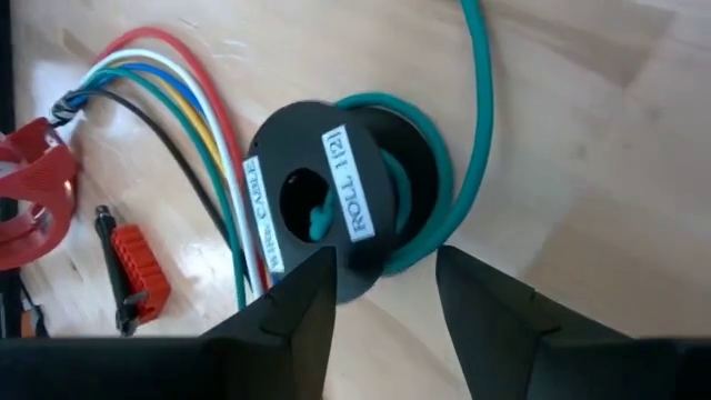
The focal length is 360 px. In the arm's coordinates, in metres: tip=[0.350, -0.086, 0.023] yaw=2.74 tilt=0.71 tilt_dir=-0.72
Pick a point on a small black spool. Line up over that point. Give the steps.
Small black spool: at (333, 199)
Spot straight below the gripper: (389, 257)
Offset right in the picture ≈ -0.019 m
Offset up in the picture ≈ 0.016 m
Picture right, in the arm's axes = (cos(yaw), sin(yaw)) = (cos(2.74), sin(2.74)) = (-0.920, 0.391)
Picture up, in the arm's axes = (-sin(yaw), cos(yaw)) = (-0.391, -0.920)
Move = offset right × picture right + offset up × picture up = -0.019 × (-0.920, 0.391) + 0.016 × (-0.391, -0.920) = (0.011, -0.022) m
Target = tip + move = (0.350, -0.086) + (0.011, -0.022) = (0.361, -0.108) m
Distance to move = √(0.011² + (-0.022)²) = 0.025 m
Lined up already (within 0.02 m)? 0.025 ≥ 0.02, so no
